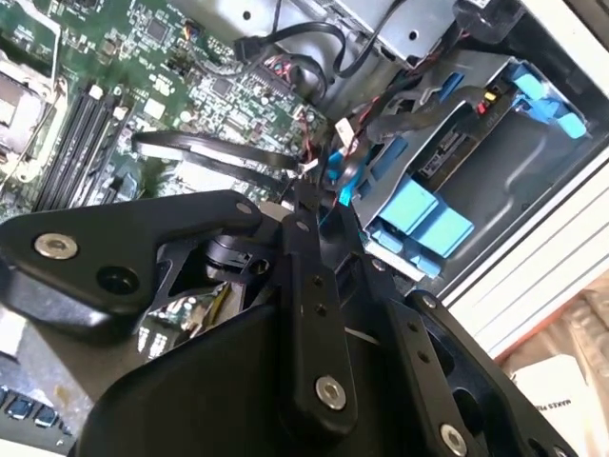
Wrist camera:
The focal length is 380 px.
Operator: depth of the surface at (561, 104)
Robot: around 0.188 m
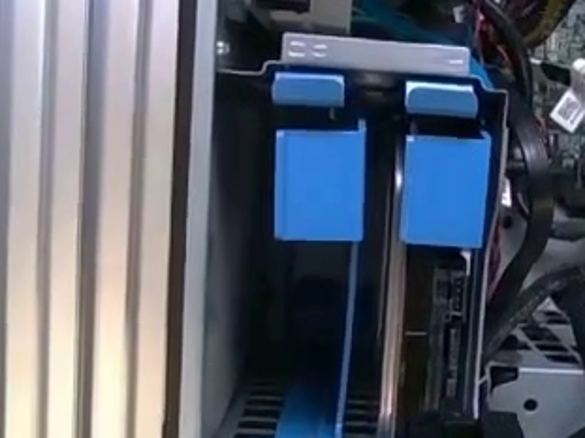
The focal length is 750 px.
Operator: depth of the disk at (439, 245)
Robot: around 0.176 m
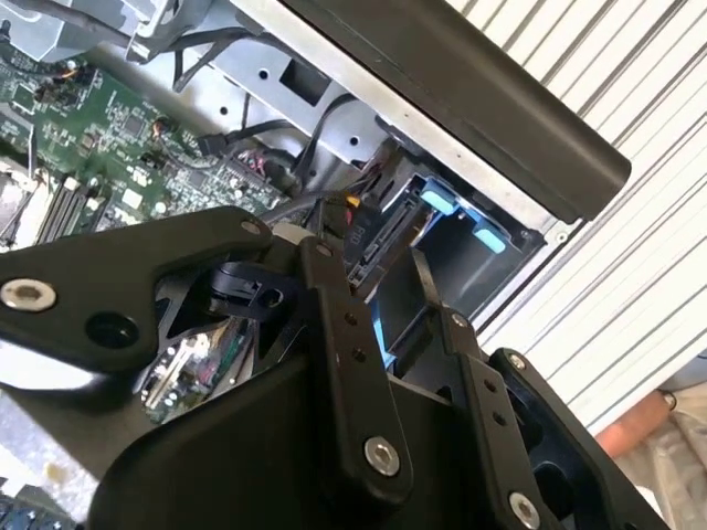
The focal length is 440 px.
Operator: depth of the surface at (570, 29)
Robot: around 0.311 m
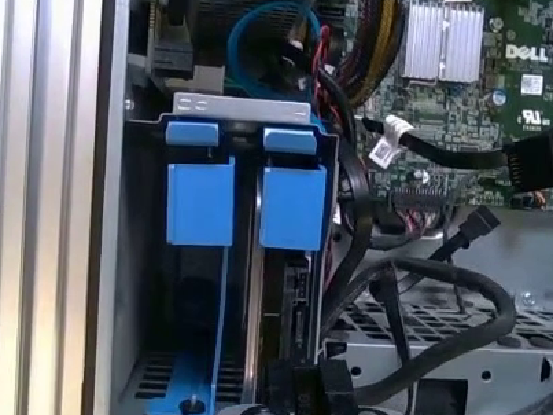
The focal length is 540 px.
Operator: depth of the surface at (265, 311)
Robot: around 0.183 m
